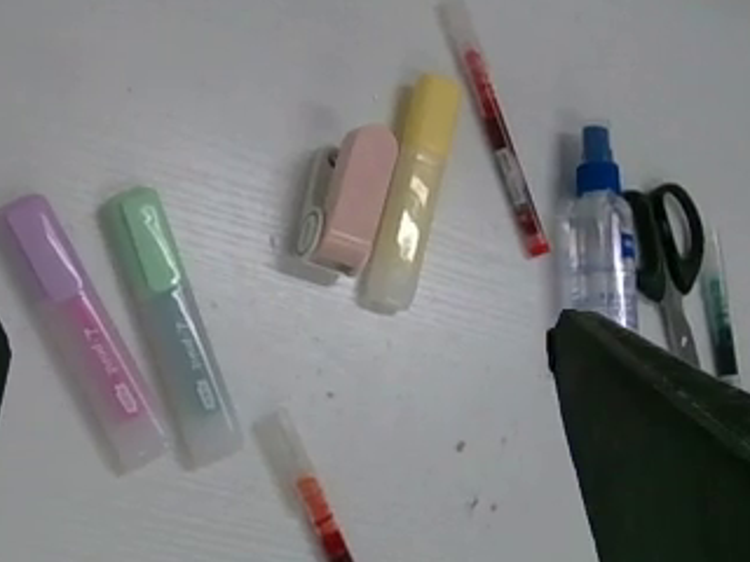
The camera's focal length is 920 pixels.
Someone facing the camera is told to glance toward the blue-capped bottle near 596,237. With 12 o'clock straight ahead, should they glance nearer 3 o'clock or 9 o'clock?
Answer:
9 o'clock
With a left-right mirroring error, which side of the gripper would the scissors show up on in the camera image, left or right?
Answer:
left
